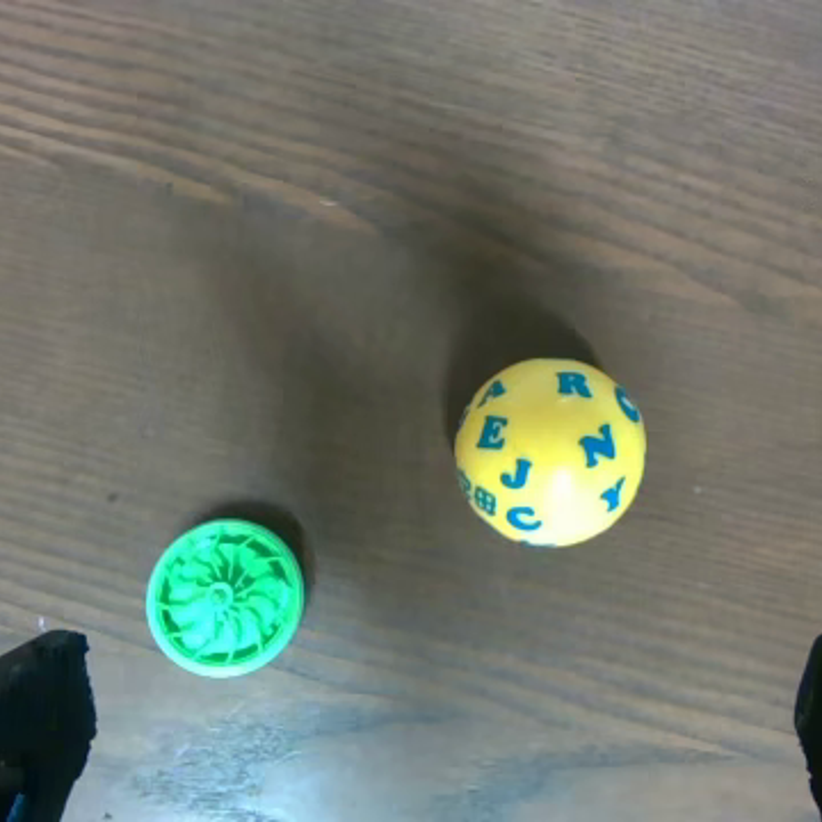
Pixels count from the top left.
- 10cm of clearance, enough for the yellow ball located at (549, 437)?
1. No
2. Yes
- 2.
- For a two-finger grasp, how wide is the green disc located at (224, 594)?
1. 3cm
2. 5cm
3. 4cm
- 2.
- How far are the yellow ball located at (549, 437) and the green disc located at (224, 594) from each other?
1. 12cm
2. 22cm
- 1.
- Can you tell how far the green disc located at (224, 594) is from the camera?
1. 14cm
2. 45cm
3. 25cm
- 3.
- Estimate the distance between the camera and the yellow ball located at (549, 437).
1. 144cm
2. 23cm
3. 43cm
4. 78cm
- 2.
